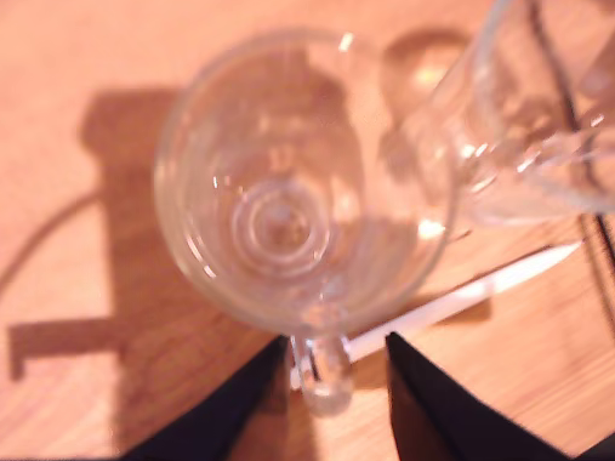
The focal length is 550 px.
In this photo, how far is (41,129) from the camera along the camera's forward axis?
0.22 meters

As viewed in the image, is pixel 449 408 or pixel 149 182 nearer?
pixel 449 408

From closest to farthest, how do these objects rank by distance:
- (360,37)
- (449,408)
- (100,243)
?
(449,408) → (100,243) → (360,37)

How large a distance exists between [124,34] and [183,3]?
0.091ft

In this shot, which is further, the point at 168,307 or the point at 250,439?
the point at 168,307

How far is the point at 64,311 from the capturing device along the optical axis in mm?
213

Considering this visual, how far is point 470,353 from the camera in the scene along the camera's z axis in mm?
228

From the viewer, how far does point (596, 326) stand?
23.6 centimetres

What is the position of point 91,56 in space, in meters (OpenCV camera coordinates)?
(-0.086, -0.070, 0.224)

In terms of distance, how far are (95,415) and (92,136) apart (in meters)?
0.11

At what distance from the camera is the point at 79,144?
0.22 meters

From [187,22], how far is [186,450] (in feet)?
0.63

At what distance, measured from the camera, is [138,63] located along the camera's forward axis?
22.6 centimetres

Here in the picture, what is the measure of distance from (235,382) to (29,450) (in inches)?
5.66

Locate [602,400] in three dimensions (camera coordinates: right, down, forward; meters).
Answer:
(0.126, 0.073, 0.232)

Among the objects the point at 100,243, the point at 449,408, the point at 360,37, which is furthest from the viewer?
the point at 360,37

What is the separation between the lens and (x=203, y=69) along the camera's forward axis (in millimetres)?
229

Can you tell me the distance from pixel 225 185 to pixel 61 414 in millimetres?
106

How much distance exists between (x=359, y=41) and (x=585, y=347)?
0.16m

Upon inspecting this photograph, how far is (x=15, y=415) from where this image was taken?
0.679 feet

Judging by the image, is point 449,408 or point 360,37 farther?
point 360,37

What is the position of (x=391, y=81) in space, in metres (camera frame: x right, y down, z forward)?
(0.036, -0.065, 0.238)

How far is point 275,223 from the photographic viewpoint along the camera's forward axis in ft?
0.72
